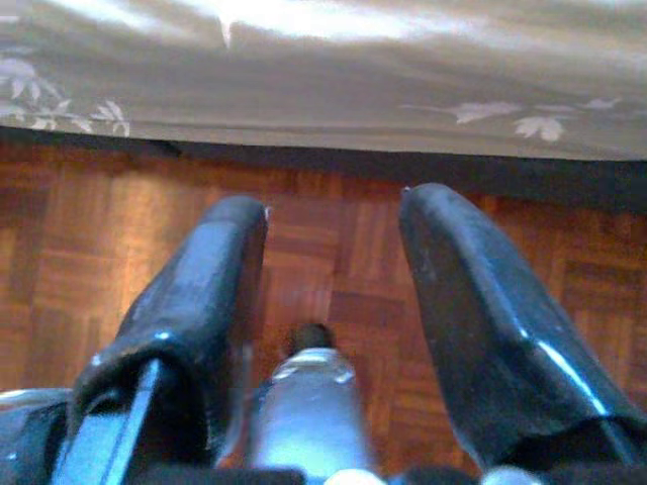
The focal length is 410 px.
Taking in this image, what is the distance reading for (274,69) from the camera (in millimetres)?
328

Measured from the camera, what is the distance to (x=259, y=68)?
1.074ft

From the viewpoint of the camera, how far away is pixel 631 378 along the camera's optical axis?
0.740 metres

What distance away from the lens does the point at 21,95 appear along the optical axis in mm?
413

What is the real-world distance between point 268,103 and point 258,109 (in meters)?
0.017

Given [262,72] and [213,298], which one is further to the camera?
[262,72]

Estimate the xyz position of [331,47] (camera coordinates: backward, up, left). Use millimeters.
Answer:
(-305, 146, -5)

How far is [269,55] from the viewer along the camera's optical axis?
310 mm

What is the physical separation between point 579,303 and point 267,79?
0.704 metres

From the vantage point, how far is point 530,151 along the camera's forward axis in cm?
45.5

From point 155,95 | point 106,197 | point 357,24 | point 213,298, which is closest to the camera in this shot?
point 213,298

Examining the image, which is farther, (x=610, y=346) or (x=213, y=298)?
(x=610, y=346)

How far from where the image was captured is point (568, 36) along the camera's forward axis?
292 millimetres

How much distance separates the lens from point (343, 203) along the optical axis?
725mm

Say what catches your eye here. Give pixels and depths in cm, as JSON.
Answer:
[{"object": "leaf-printed bed skirt", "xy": [504, 110], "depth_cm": 37.4}]

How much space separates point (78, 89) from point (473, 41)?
1.178 feet

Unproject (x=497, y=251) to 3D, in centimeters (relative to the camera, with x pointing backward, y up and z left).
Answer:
(-6.6, -0.2, -2.9)

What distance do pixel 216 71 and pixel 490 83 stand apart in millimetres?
226
